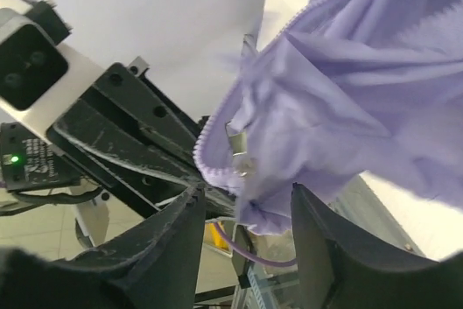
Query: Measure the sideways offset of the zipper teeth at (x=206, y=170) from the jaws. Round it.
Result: 2 cm to the left
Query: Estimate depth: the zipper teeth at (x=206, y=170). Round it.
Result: ~16 cm
